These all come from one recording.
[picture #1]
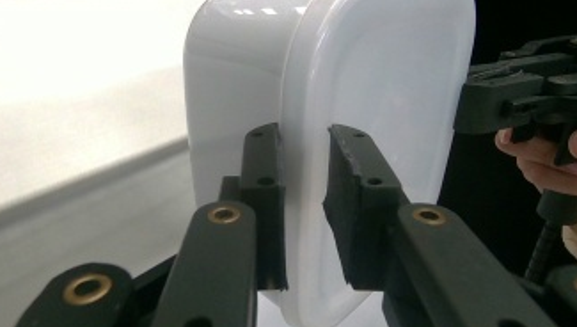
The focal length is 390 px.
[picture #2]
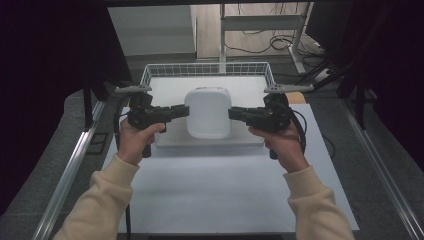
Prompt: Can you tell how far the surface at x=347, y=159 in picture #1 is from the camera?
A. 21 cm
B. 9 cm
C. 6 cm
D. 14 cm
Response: B

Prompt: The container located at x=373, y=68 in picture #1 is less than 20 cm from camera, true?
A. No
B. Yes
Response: B

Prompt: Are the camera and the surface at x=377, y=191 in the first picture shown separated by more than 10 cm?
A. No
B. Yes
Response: A

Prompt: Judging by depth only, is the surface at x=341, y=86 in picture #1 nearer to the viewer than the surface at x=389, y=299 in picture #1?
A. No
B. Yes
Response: A

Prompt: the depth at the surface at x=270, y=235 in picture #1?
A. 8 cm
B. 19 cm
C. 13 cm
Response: A

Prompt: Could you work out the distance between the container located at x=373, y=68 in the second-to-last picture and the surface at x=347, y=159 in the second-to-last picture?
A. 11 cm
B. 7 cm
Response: B

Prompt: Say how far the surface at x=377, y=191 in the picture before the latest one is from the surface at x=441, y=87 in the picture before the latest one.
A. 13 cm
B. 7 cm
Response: A

